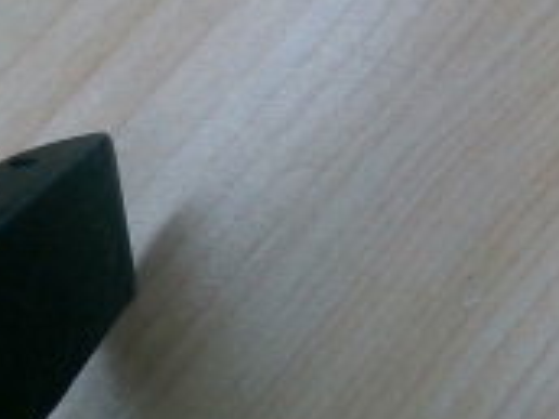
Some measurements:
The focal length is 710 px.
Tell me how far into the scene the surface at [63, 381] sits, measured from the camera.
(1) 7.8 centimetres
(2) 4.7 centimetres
(1)
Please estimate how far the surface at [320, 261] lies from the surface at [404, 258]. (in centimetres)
1.2 centimetres
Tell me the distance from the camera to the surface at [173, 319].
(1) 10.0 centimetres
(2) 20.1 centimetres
(1)
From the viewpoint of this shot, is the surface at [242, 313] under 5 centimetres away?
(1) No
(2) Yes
(1)
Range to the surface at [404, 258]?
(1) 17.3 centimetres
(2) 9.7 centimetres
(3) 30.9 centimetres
(2)
